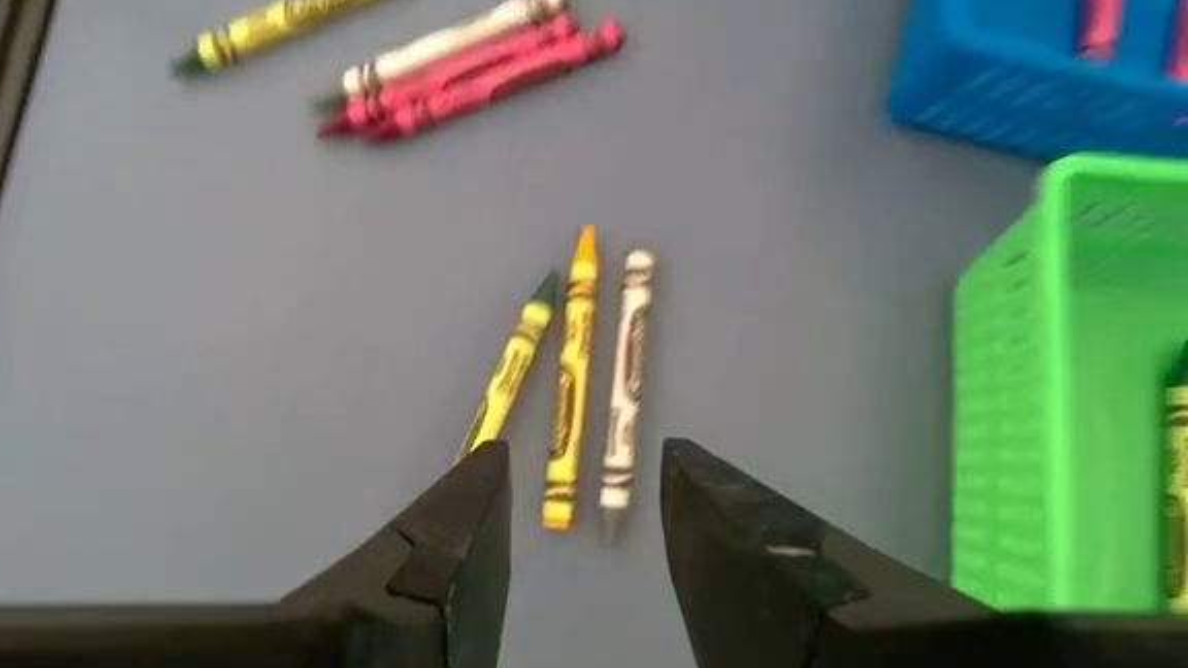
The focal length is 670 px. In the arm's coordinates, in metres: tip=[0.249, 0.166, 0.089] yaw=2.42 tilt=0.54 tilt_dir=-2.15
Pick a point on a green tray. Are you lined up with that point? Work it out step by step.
Green tray: pixel (1048, 417)
Spot straight below the gripper: (587, 480)
Error right in the picture ≈ 0.101 m
Error up in the picture ≈ 0.014 m
Picture right, in the arm's axes = (cos(yaw), sin(yaw)) = (cos(2.42), sin(2.42)) = (-0.751, 0.661)
Picture up, in the arm's axes = (-sin(yaw), cos(yaw)) = (-0.661, -0.751)
Move = error right × picture right + error up × picture up = 0.101 × (-0.751, 0.661) + 0.014 × (-0.661, -0.751) = (-0.085, 0.056) m
Target = tip + move = (0.249, 0.166) + (-0.085, 0.056) = (0.164, 0.222) m
Length of the move = √((-0.085)² + 0.056²) = 0.102 m
Lined up (within 0.02 m)? 0.102 ≥ 0.02, so no
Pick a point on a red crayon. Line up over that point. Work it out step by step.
Red crayon: pixel (590, 46)
Spot straight below the gripper: (587, 480)
Error right in the picture ≈ 0.002 m
Error up in the picture ≈ 0.138 m
Picture right, in the arm's axes = (cos(yaw), sin(yaw)) = (cos(2.42), sin(2.42)) = (-0.751, 0.661)
Picture up, in the arm's axes = (-sin(yaw), cos(yaw)) = (-0.661, -0.751)
Move = error right × picture right + error up × picture up = 0.002 × (-0.751, 0.661) + 0.138 × (-0.661, -0.751) = (-0.093, -0.102) m
Target = tip + move = (0.249, 0.166) + (-0.093, -0.102) = (0.156, 0.064) m
Length of the move = √((-0.093)² + (-0.102)²) = 0.138 m
Lined up already (within 0.02 m)? 0.138 ≥ 0.02, so no
